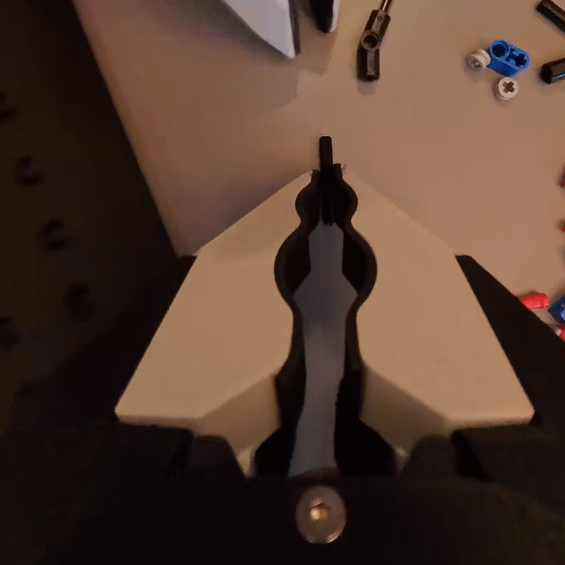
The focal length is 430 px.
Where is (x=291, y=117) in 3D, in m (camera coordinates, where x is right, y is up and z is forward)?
(0.004, 0.061, 0.148)

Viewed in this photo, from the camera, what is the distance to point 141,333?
3.20 inches

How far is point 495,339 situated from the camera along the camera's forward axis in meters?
0.075

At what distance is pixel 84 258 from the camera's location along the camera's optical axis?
140 millimetres

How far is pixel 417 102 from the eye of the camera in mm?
145

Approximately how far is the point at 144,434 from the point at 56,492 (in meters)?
0.011

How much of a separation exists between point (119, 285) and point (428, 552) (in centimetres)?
11.7

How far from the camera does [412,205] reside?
150 millimetres

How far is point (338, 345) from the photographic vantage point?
159mm

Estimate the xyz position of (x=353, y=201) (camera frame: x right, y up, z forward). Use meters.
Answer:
(0.020, 0.022, 0.111)

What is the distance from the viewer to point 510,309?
0.079 meters

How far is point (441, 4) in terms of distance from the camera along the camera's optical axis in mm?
139
